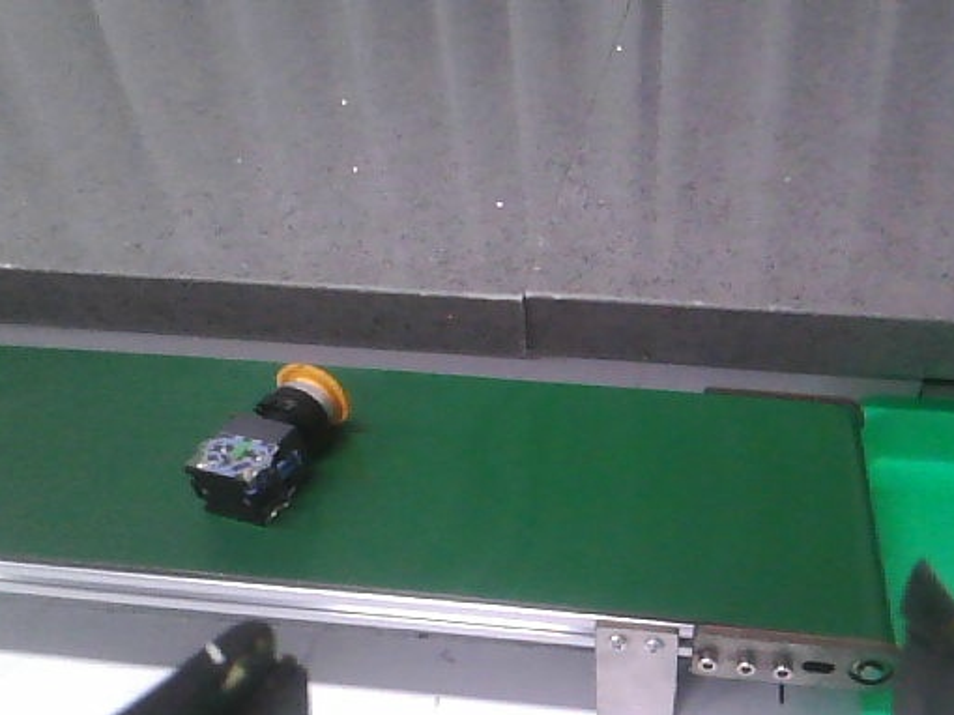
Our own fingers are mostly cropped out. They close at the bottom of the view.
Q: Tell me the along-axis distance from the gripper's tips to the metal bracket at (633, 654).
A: 8.7 inches
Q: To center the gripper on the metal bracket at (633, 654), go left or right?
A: Right
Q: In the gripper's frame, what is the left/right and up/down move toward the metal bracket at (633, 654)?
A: Right 0.7 inches, down 5.8 inches
